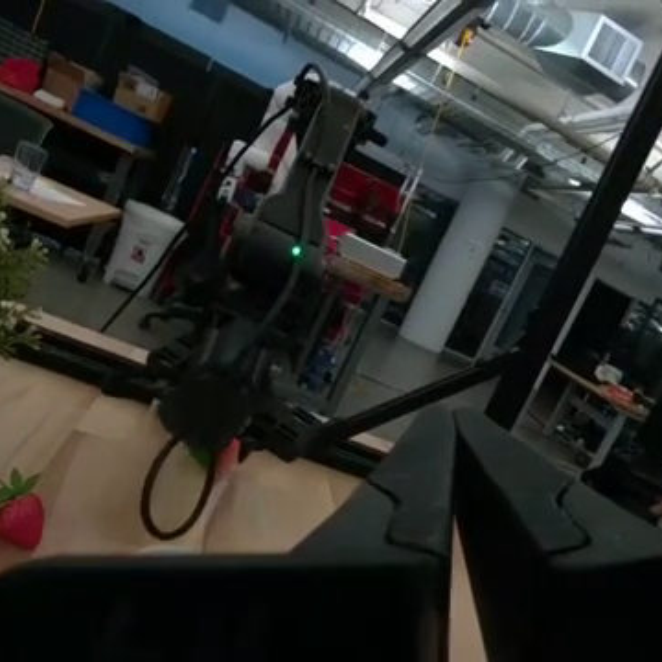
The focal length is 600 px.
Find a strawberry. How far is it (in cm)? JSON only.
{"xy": [17, 506], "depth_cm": 39.8}
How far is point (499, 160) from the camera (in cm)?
545.7
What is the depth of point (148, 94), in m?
4.074
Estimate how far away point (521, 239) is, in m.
5.429
